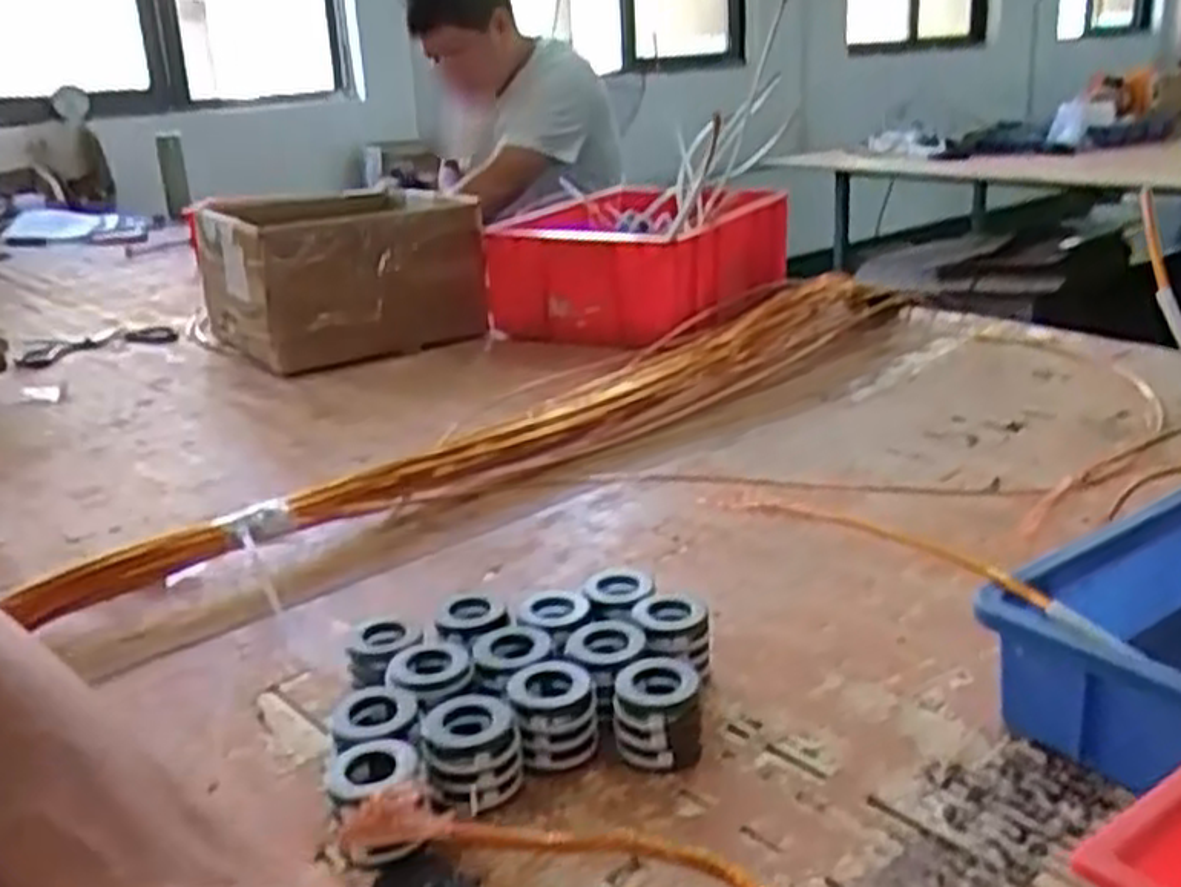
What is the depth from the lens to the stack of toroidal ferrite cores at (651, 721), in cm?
60.0
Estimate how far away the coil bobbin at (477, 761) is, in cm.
56.9
